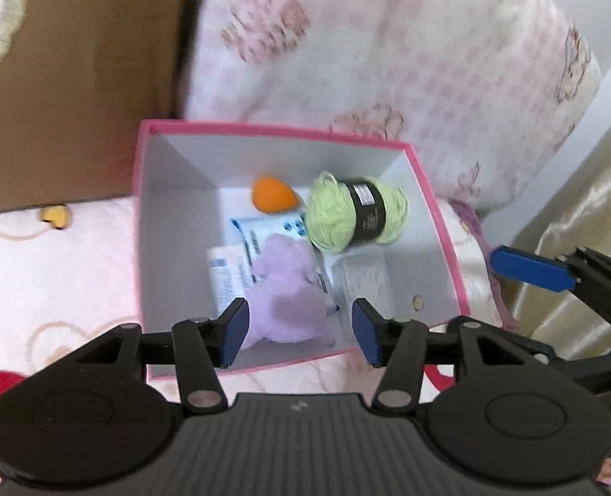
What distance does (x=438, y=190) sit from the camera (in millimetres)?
439

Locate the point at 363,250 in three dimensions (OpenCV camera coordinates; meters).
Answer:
(0.070, 0.003, 0.390)

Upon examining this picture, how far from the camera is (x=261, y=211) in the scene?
351 mm

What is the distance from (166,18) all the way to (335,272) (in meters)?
0.301

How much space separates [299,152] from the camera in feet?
1.038

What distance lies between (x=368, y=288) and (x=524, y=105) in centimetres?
32.1

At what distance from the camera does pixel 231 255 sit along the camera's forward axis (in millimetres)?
310

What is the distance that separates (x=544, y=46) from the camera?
0.815ft

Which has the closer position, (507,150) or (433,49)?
(433,49)

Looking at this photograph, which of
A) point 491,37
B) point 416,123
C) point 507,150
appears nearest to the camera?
point 491,37

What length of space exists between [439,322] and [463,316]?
33mm

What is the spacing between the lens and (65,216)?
270mm

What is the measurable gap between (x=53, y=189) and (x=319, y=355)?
1.034 feet

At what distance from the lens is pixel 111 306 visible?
264mm

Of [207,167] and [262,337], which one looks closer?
[262,337]

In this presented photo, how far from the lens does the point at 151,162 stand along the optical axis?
27.3 centimetres

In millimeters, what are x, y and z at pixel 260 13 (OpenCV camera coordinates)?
(-33, -174, 194)

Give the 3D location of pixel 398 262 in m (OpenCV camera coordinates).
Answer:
(0.112, 0.018, 0.384)

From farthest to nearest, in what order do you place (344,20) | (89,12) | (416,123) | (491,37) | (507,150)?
(507,150)
(416,123)
(491,37)
(344,20)
(89,12)

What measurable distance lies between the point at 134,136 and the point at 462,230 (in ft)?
1.493

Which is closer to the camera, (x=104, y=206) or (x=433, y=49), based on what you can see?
(x=433, y=49)

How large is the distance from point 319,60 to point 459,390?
0.860ft

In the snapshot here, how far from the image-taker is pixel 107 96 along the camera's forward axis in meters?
0.193
